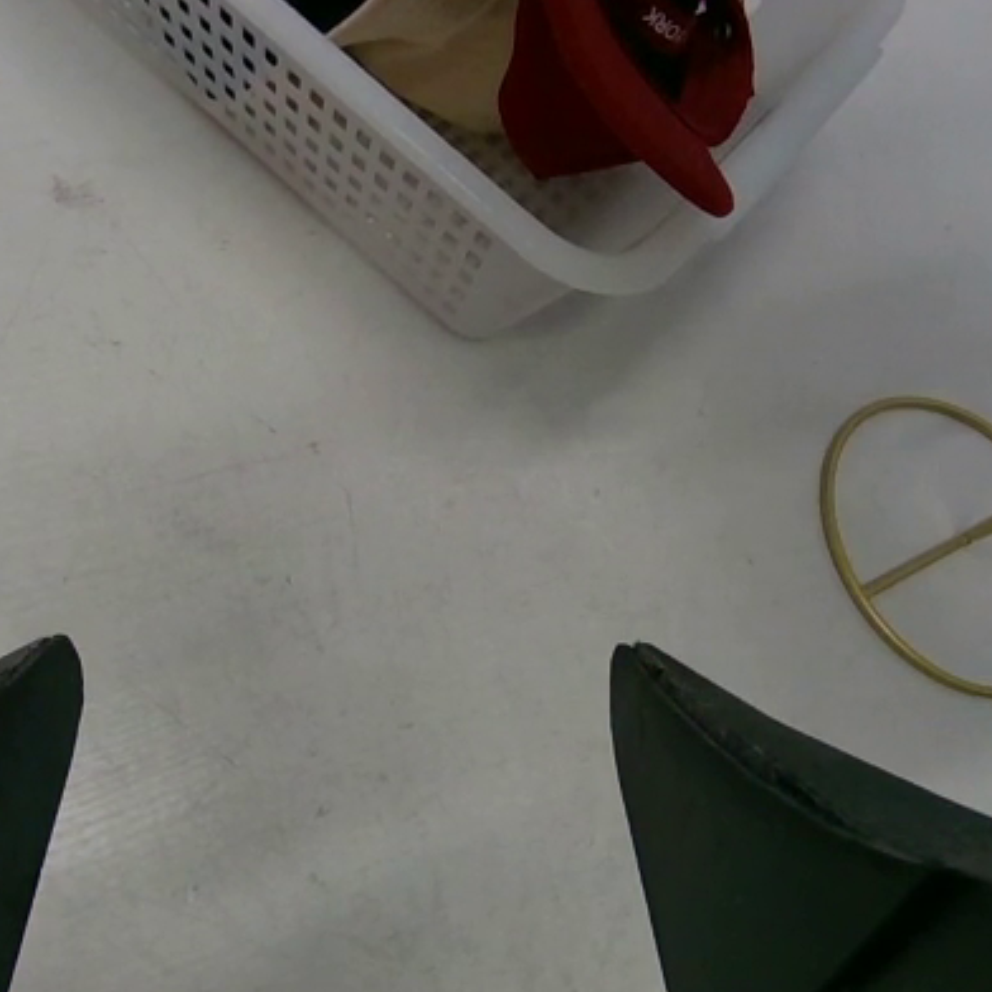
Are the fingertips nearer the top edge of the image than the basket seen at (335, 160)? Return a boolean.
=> false
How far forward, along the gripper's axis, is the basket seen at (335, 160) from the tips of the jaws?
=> 242 mm
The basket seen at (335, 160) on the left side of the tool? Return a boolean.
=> true
